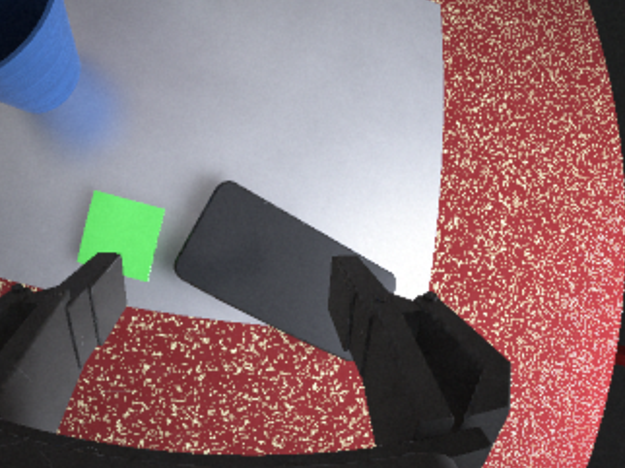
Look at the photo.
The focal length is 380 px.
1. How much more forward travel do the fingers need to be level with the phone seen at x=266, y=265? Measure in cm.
Close to 9.0 centimeters.
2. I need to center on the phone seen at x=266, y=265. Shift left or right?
Right, I think.
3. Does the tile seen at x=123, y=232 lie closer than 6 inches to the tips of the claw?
yep
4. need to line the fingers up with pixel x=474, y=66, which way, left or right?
For pixel x=474, y=66, it's right.
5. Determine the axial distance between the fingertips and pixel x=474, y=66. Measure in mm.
About 175 millimeters, forward only.
